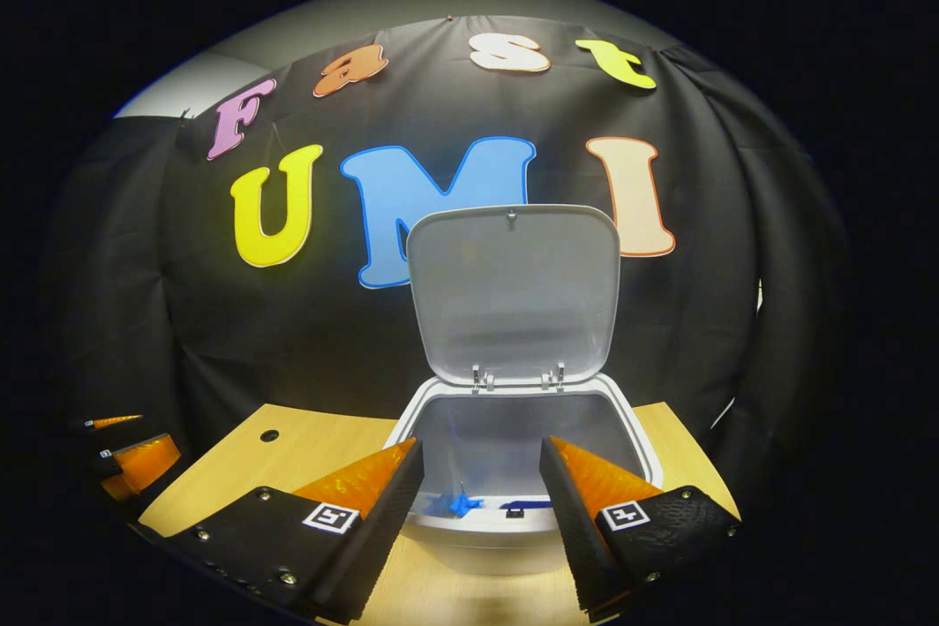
I'm curious how wide the raised lid at (512, 291) is. Tell me briefly. -> Around 199 millimetres, I'd say.
Which one is more in the foreground, the raised lid at (512, 291) or the table at (314, 441)? Tell me briefly. -> The raised lid is closer to the camera.
Compute the norm of the vector from the raised lid at (512, 291) to the table at (314, 441). Tell me briefly. -> That's roughly 585 millimetres.
